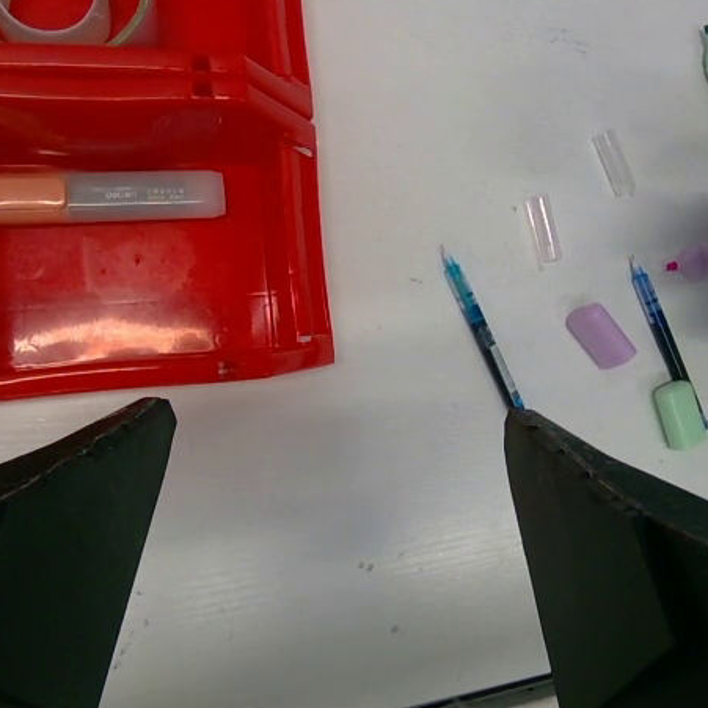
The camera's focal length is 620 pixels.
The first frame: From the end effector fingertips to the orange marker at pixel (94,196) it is 199 mm.
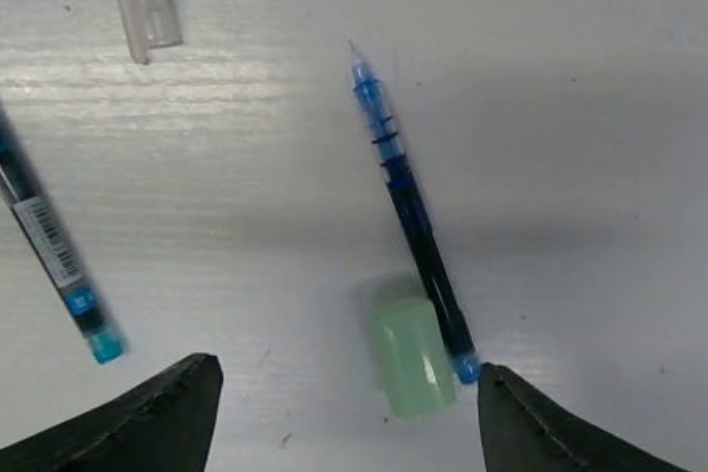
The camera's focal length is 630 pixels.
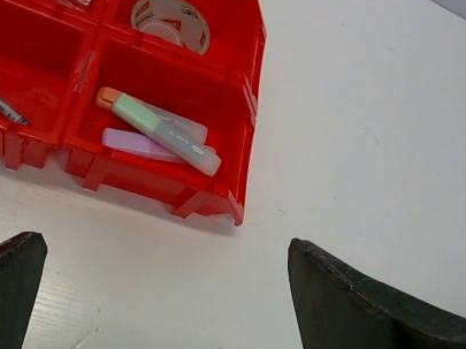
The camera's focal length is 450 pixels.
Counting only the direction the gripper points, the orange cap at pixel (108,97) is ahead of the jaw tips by 266 mm.
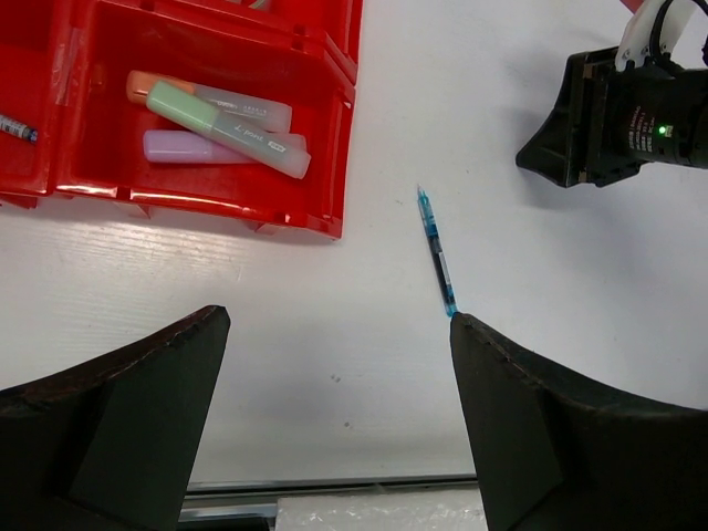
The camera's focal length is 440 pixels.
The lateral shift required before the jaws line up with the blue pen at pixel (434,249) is 76 mm to the right.
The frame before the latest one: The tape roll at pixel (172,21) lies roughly 399 mm from the fingertips.
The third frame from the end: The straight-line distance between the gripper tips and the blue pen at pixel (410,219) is 78 mm.
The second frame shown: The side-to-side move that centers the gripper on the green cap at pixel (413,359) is 21 mm to the right.
